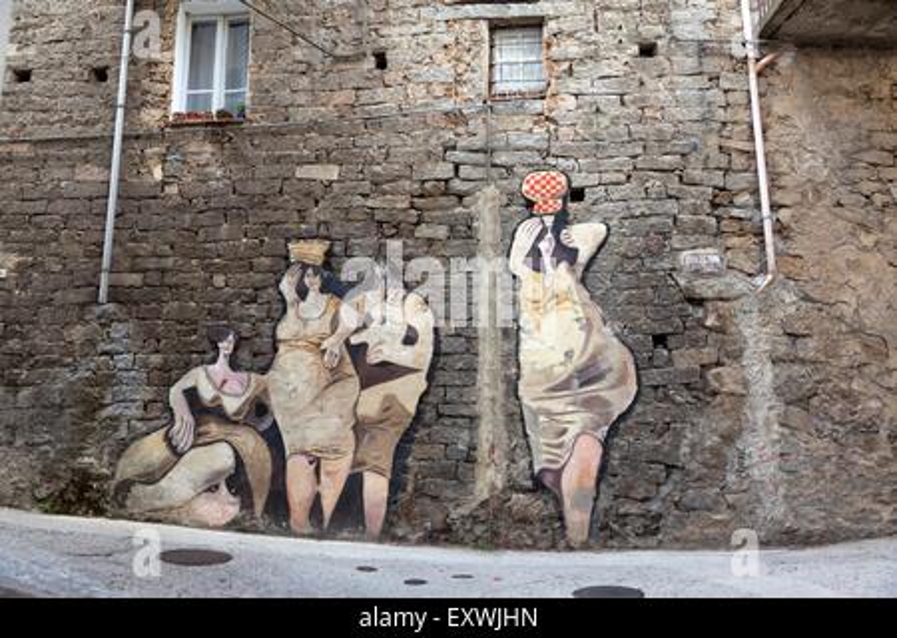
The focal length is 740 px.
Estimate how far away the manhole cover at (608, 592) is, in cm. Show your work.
Edges: (573, 591), (643, 591)
Physical size ≈ 37.9 cm
Size in pixels = 643 - 573 = 70 px
Depth = focal length × physical size / size in pixels = 740 × 37.9 / 70 = 400.7 cm
